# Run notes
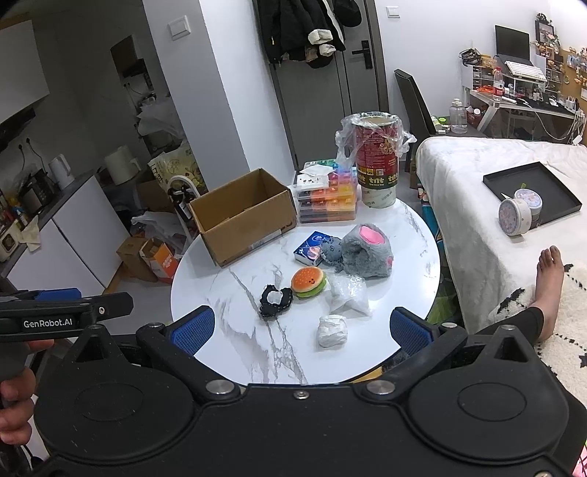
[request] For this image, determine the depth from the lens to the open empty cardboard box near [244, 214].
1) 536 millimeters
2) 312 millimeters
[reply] 1
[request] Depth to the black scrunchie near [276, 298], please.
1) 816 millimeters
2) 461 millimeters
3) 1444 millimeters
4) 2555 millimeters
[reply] 2
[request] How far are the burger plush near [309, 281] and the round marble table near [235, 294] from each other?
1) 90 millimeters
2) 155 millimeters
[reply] 2
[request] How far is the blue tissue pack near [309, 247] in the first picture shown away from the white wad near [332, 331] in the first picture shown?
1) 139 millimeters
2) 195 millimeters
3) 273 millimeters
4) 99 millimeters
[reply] 2
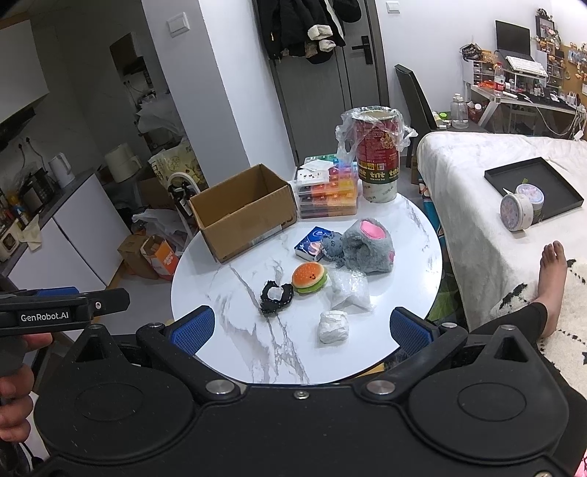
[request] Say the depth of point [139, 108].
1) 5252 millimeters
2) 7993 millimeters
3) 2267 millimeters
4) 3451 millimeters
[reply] 3
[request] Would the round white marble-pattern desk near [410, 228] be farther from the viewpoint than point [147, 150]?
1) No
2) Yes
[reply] 1
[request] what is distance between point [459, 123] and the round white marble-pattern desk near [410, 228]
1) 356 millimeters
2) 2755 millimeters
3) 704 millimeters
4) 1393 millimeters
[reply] 4
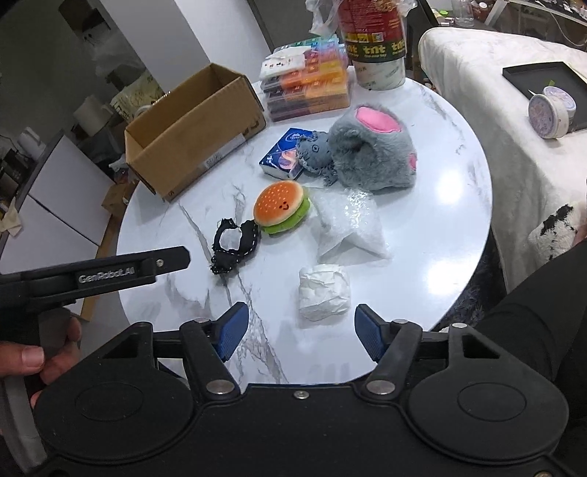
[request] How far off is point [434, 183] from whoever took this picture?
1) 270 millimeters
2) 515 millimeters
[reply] 1
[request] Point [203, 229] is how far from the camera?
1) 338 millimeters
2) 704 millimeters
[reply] 1
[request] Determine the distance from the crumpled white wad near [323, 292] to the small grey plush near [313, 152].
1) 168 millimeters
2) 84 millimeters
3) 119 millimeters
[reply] 1
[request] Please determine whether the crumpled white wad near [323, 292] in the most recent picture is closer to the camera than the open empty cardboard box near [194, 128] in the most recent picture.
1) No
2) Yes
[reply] 2
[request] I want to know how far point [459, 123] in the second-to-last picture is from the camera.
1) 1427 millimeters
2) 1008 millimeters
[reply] 1
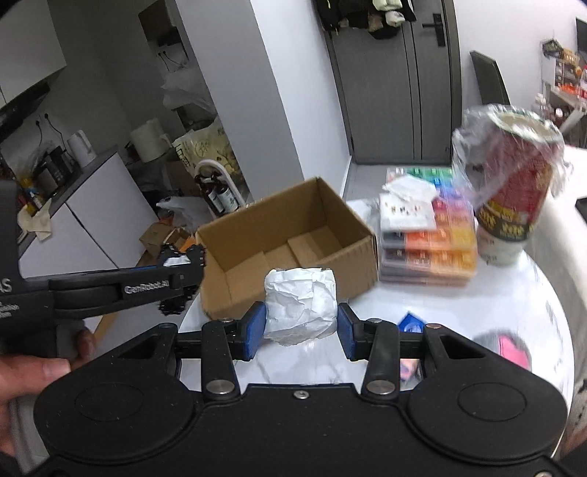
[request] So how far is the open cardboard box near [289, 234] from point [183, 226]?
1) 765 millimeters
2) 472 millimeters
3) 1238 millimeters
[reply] 3
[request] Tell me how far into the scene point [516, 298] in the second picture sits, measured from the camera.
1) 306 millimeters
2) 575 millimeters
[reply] 2
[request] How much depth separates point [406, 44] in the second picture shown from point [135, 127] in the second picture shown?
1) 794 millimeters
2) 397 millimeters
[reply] 2
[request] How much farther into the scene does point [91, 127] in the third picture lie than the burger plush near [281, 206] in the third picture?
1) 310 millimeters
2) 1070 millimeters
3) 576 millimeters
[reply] 2
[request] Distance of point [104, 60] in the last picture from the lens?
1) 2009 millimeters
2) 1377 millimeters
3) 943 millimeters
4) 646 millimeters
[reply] 2
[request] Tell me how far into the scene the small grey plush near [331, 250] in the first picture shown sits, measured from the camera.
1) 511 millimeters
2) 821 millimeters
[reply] 1
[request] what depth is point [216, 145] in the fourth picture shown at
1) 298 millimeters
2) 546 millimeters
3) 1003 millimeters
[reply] 3
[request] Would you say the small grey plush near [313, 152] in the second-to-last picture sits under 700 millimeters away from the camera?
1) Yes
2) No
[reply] 1
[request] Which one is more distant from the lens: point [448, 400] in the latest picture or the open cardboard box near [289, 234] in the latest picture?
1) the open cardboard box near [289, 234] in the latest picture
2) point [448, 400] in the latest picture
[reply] 1
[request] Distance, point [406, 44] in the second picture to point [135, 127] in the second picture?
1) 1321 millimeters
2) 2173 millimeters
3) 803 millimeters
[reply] 2
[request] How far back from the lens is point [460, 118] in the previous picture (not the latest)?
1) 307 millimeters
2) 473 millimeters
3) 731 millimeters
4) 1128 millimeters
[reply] 1
